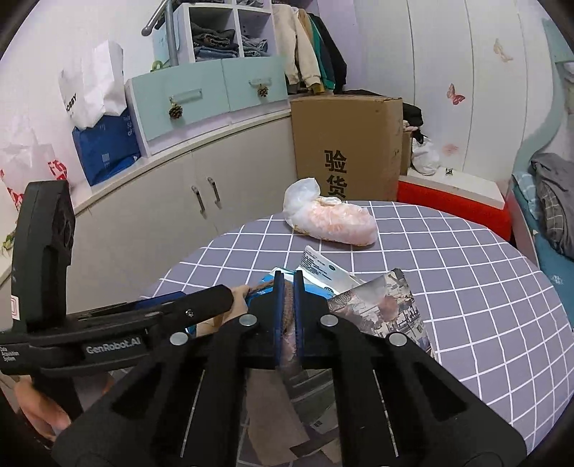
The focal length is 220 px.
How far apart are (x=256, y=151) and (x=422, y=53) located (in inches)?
47.58

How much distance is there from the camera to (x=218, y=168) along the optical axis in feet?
2.474

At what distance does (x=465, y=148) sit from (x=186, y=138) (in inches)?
61.14

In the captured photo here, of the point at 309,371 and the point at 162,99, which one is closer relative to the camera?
the point at 309,371

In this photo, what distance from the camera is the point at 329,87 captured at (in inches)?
39.47

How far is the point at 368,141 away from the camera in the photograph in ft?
2.560

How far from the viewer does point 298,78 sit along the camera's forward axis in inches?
37.87

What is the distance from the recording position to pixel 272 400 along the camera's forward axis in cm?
9.9

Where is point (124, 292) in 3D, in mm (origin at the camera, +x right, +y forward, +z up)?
(-543, 561, -237)

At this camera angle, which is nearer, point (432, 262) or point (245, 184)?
point (432, 262)

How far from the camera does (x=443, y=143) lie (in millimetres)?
1111

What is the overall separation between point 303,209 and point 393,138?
739mm

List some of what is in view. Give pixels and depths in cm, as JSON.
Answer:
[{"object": "plastic bag", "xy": [330, 216], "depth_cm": 24.8}, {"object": "box", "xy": [344, 143], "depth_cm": 84.9}, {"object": "table", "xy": [466, 273], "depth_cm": 19.0}]

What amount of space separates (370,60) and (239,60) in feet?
2.970

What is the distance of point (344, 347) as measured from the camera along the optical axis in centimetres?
6.3

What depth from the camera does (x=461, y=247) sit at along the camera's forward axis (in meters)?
0.224

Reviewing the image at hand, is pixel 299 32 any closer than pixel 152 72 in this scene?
No

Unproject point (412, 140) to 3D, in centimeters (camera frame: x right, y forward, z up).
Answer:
(70.7, 105.1, 46.0)
